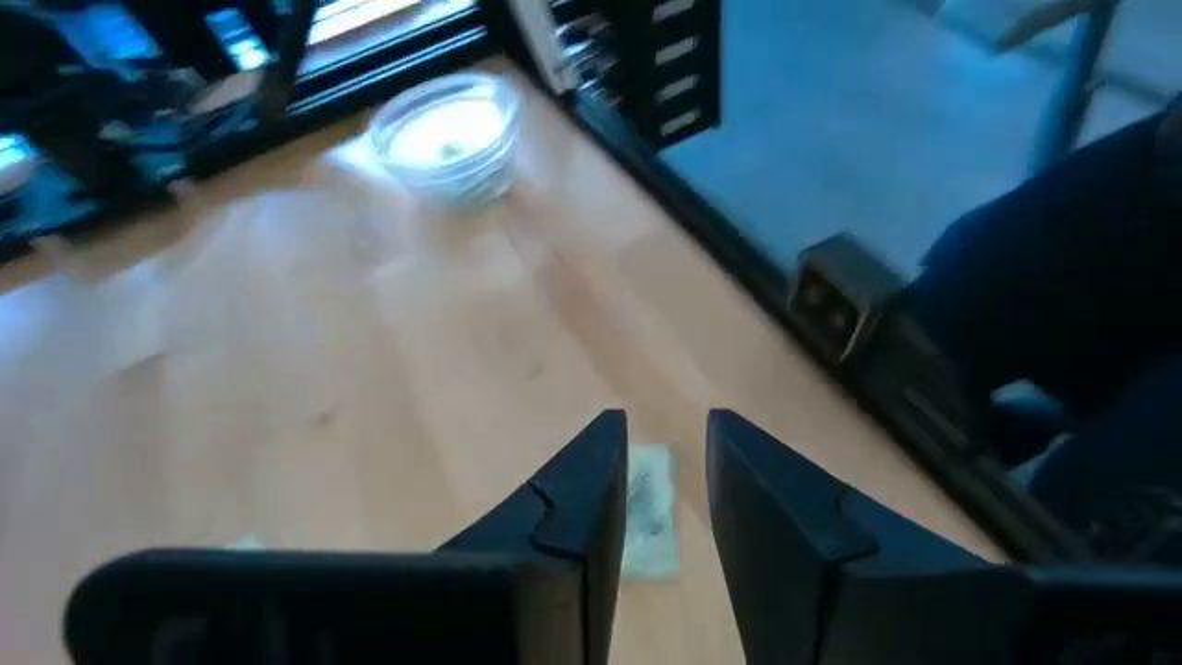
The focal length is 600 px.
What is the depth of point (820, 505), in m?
0.07
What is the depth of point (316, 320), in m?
0.39
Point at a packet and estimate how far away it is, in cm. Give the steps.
Location: (645, 514)
Edges: (650, 444), (650, 579)
Size in pixels = 579 - 444 = 135 px
Physical size ≈ 6.4 cm
Distance = focal length · physical size / size in pixels = 600 · 6.4 / 135 = 28.4 cm
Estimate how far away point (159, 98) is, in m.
0.51
